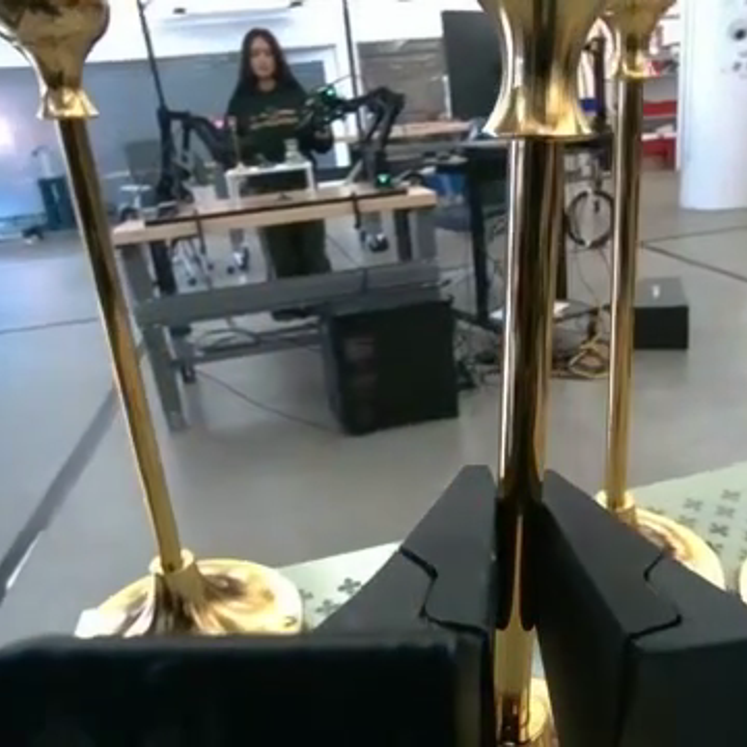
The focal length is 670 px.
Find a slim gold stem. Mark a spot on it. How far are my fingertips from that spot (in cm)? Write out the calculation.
Where the fingertips would meet: at (512, 497), depth ≈ 11.0 cm
Slim gold stem: at (73, 127), depth ≈ 14.1 cm
Ahead = object depth − fingertip depth = 14.1 − 11.0 = 3.1 cm
Right of the fingertips ≈ -9.0 cm
Down from the fingertips ≈ -7.2 cm
Straight-line distance = √(ahead² + right² + down²) = √(3.1² + (-9.0)² + (-7.2)²) = 11.9 cm
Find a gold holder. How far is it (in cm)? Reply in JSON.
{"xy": [206, 598], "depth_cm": 19.4}
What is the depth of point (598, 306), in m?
3.444
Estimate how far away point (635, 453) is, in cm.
229.1
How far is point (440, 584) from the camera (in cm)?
6.8
